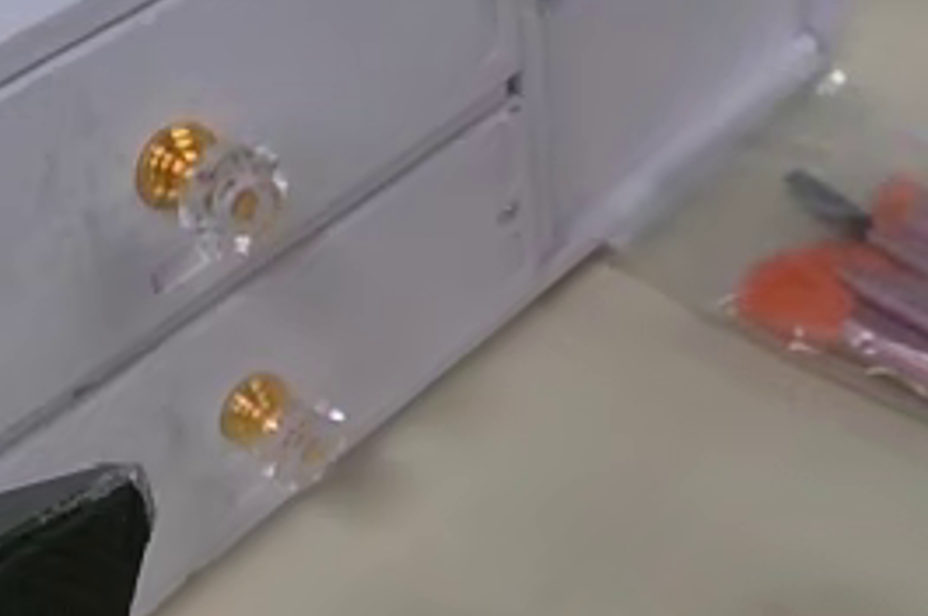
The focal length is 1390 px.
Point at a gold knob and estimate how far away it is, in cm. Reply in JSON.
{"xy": [180, 148], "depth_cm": 20.2}
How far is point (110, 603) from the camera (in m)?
0.091
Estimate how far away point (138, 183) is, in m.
0.200
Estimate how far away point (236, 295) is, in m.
0.225
